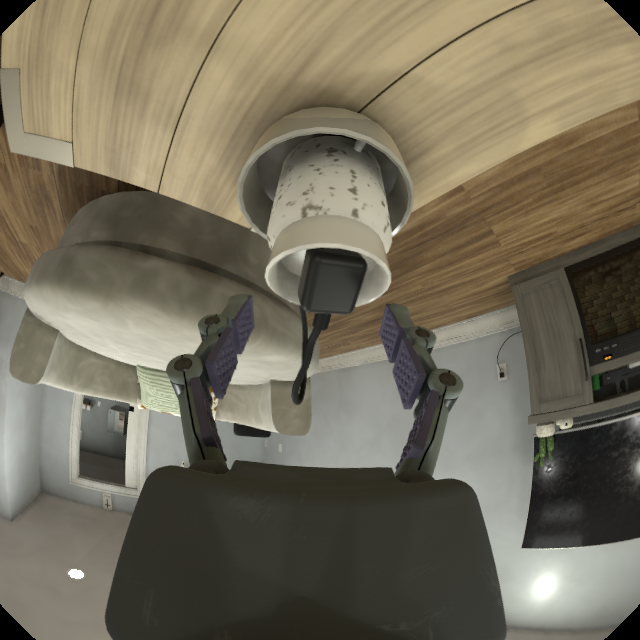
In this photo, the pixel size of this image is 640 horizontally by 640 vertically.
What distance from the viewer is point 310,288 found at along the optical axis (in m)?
0.15

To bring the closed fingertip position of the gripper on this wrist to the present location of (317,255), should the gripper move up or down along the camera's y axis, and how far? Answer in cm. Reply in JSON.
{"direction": "up", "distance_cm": 3.9}

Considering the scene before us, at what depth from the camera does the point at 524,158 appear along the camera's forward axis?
504 millimetres

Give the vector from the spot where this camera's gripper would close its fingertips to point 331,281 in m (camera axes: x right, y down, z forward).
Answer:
(0.008, -0.025, 0.006)

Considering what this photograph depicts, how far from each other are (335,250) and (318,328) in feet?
0.17

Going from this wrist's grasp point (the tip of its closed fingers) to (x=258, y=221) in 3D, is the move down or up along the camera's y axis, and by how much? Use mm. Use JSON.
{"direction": "up", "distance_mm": 98}

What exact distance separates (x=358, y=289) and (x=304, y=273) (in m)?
0.03

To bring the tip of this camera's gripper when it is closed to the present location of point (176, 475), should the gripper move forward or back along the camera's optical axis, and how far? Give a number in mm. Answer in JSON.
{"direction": "back", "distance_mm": 99}

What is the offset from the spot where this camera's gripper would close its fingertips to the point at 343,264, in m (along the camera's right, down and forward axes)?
(0.014, -0.035, 0.002)

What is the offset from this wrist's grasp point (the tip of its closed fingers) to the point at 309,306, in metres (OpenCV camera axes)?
(-0.005, -0.012, 0.013)

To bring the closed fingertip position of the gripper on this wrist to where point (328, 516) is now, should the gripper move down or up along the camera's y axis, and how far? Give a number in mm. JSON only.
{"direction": "down", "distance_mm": 33}

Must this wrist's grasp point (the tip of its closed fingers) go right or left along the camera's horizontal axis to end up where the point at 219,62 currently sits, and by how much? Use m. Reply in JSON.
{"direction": "left", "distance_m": 0.074}

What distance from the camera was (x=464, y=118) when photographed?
0.480 ft

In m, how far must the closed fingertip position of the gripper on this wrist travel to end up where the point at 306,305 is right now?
0.02

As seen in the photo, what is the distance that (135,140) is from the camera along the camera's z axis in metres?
0.17

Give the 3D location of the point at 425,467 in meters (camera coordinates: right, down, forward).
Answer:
(0.033, 0.046, 0.067)

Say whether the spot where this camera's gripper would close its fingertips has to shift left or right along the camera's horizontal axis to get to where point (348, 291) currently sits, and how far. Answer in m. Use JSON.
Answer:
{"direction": "right", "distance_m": 0.018}

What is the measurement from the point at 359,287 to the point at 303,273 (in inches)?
1.37

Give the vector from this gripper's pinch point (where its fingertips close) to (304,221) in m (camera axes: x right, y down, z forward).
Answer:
(-0.008, -0.063, 0.008)

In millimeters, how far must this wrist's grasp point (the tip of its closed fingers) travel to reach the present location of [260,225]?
145
